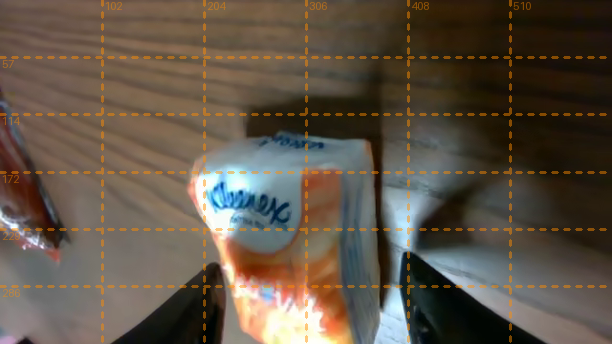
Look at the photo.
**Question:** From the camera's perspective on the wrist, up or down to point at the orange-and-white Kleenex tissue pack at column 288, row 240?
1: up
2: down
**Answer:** 1

